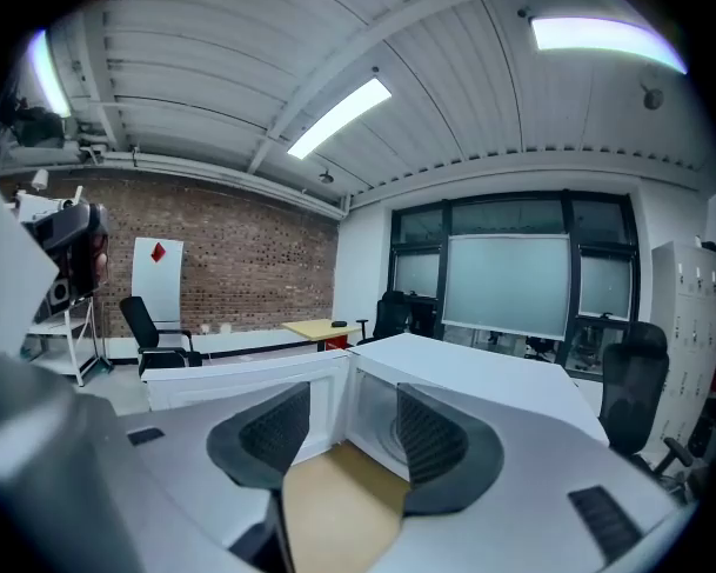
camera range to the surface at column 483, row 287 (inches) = 85.9
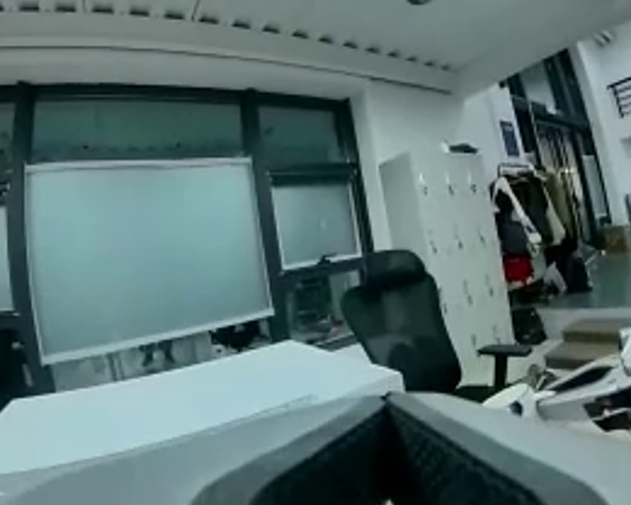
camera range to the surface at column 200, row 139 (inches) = 114.1
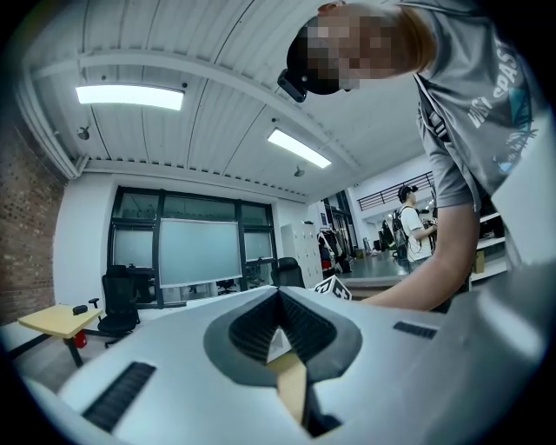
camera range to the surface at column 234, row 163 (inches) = 91.9
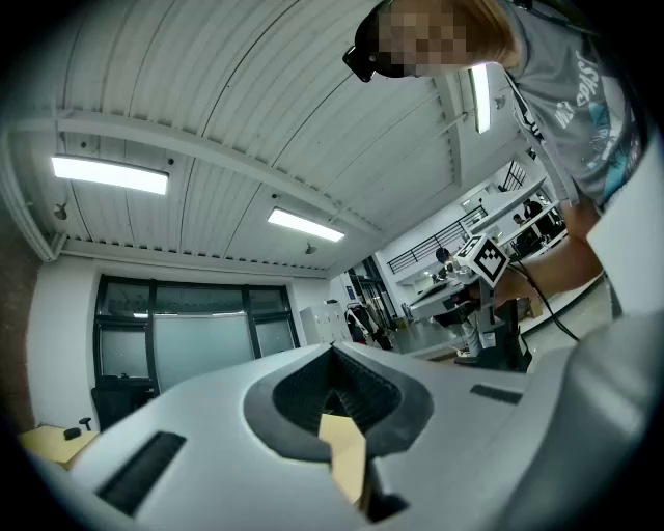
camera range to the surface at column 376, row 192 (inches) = 89.6
